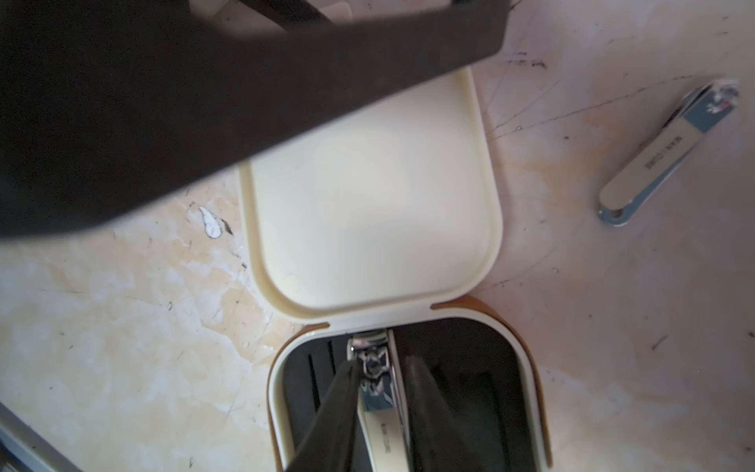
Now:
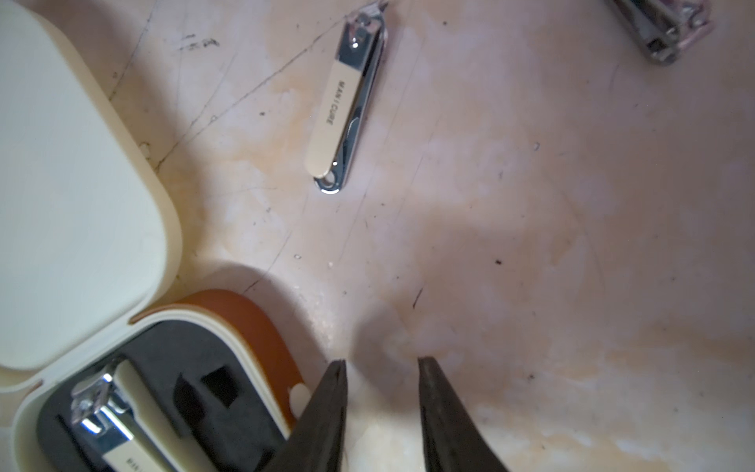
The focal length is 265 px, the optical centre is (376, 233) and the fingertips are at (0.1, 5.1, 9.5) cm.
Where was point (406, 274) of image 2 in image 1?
[655, 318]
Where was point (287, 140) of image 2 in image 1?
[581, 166]
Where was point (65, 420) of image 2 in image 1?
[312, 360]
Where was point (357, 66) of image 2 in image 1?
[703, 129]
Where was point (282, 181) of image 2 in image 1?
[564, 200]
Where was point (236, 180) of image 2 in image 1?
[520, 187]
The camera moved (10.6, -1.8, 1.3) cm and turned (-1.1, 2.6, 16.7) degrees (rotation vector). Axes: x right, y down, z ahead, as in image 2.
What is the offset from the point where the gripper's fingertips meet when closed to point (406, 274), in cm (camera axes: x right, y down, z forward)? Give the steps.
Same point in image 1: (655, 318)
Lens distortion: small
With the camera's turn undone = (655, 318) rotated by (1.1, -2.6, -16.7) degrees = (641, 231)
Parallax in x = 641 − 406 = 235 px
Pixels from centre = 641 − 376 = 265 px
Depth = (focal length × move right − pixels from centre × move ahead) / parallax = (265 × 10.6 − 265 × 1.3) / 235 = (2809 − 344.5) / 235 = 2464.5 / 235 = 10.5 cm
Right of the camera = (x − centre x) × depth / focal length = (406 − 376) × 10.5 / 265 = 1.2 cm
Down from the camera = (y − centre y) × depth / focal length = (274 − 233) × 10.5 / 265 = 1.6 cm
From the fingertips = (right, down, depth) − fingertips = (1.2, 1.6, 10.5) − (0.1, 5.1, 9.5) = (1.1, -3.5, 1.0) cm
Between the fingers? no
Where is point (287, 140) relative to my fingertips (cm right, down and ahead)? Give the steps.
Same point in image 1: (581, 166)
Lens distortion: small
With the camera's turn undone = (581, 166) rotated by (1.1, -2.6, -16.7) degrees = (536, 110)
Parallax in x = 536 − 287 = 249 px
Pixels from centre = 536 − 376 = 160 px
Depth = (focal length × move right − pixels from centre × move ahead) / parallax = (265 × 10.6 − 160 × 1.3) / 249 = (2809 − 208) / 249 = 2601 / 249 = 10.4 cm
Right of the camera ≈ -3.5 cm
Down from the camera ≈ -3.4 cm
From the fingertips = (right, down, depth) − fingertips = (-3.5, -3.4, 10.4) − (0.1, 5.1, 9.5) = (-3.6, -8.5, 0.9) cm
Between the fingers? no
